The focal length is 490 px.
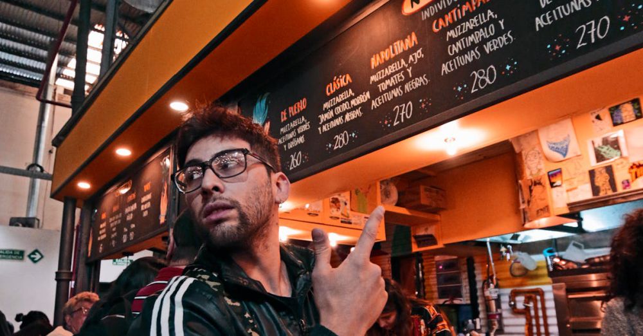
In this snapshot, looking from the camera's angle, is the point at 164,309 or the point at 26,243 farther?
the point at 26,243

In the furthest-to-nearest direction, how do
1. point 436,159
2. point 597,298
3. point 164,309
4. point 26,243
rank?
point 26,243, point 597,298, point 436,159, point 164,309

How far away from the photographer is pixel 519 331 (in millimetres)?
5758

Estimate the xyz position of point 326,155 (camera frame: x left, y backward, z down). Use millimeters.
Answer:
(-29, -2602, -66)

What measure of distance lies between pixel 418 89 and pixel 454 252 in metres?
4.36

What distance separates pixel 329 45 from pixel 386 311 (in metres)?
1.71

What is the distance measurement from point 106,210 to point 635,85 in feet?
18.6

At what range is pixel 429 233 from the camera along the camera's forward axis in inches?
235

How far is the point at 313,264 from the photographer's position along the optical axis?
1.45 meters

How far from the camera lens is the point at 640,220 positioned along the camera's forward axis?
2141 mm

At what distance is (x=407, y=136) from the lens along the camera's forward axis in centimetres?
217

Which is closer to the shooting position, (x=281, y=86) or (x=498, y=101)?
(x=498, y=101)

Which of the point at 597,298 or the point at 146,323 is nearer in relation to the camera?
the point at 146,323

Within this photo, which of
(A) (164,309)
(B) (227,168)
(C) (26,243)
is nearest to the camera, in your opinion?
(A) (164,309)

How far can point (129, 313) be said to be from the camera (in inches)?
80.4

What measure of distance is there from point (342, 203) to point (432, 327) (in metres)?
1.61

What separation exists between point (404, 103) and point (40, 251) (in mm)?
10159

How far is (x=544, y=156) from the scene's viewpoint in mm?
4281

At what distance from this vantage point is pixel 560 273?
488 cm

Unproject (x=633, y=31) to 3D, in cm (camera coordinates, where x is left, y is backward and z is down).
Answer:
(-95, -150, -41)

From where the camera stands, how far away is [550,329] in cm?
543

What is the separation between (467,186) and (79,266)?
16.4 ft

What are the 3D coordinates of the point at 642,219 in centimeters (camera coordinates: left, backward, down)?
(-139, -214, 22)
